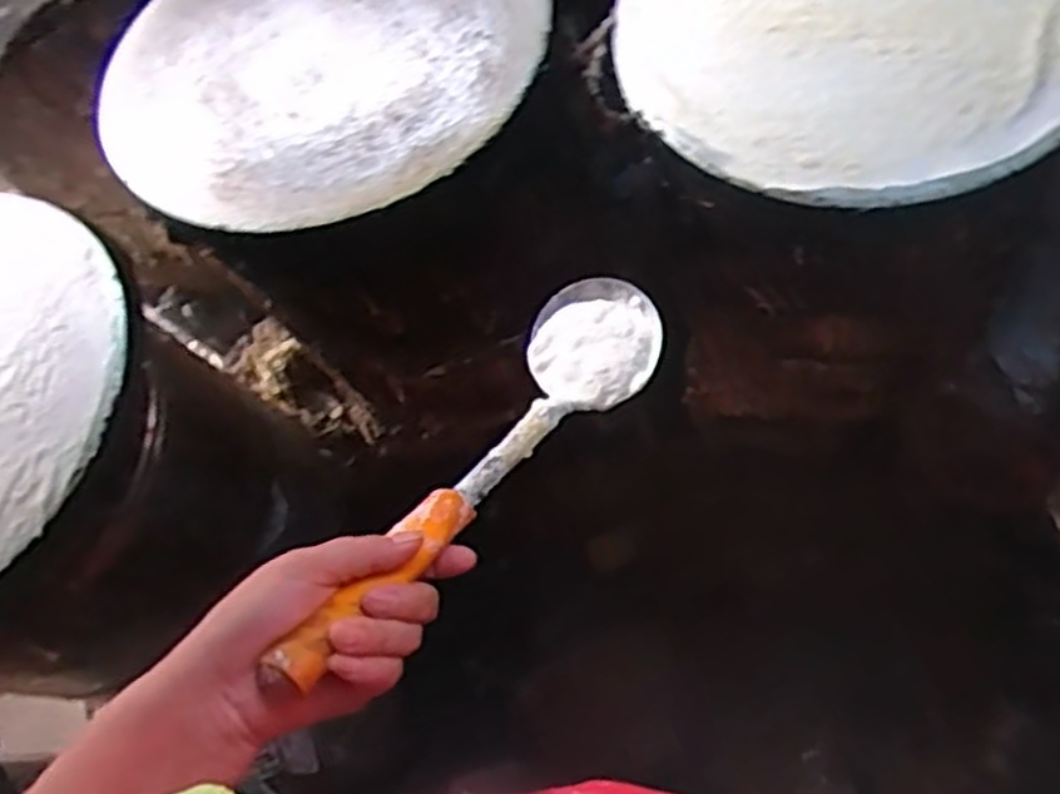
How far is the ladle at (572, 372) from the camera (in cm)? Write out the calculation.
Opposite edges: (646, 293), (267, 675)
Actual span ≈ 32.2 cm
Apparent span = √((646 - 267)² + (675 - 293)²) = 538 px
Focal length ≈ 910 px
Distance from the camera = focal length × actual span / apparent span = 910 × 32.2 / 538 = 54.5 cm
